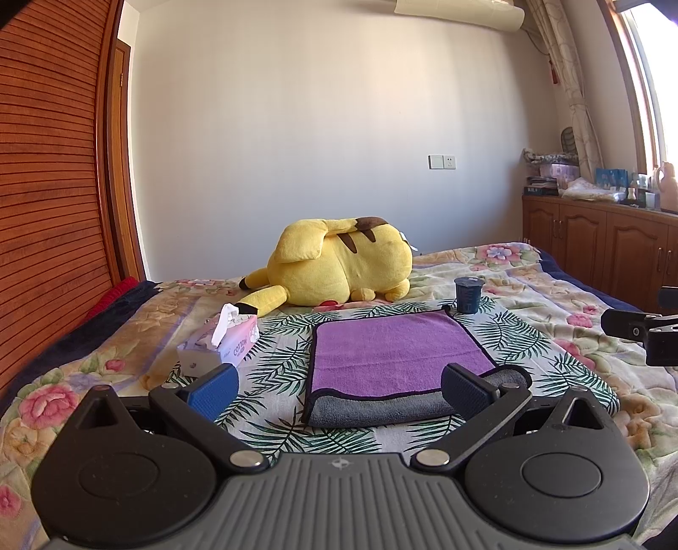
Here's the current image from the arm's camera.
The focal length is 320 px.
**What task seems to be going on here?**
It isn't clear, but the open gripper is facing a cloth laid out on a bed, perhaps to handle it or something near it.

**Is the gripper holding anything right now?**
No, nothing

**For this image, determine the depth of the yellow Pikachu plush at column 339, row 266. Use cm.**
78.7cm.

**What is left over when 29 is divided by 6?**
The remainder is 5, because 6 times 4 is 24.

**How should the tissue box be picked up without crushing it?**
Grip its sides gently

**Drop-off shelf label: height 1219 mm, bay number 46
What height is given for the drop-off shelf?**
1219 mm

